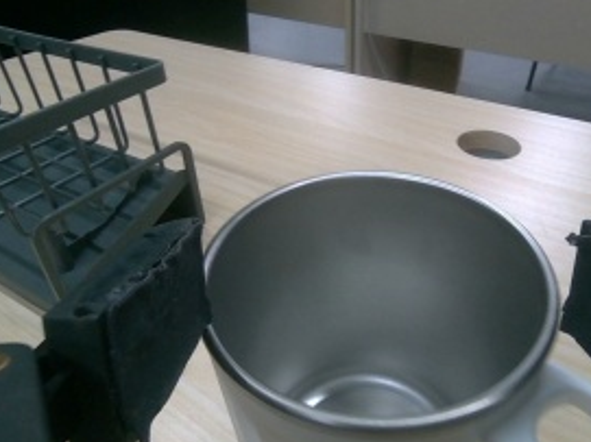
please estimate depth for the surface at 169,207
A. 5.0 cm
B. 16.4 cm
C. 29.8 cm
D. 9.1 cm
C
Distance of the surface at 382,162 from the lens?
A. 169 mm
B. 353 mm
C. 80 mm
B
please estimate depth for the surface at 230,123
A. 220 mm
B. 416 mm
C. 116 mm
B
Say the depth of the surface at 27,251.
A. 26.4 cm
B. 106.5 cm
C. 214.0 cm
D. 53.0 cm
A
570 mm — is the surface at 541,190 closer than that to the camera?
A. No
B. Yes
B
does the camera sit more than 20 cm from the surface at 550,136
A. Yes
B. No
A
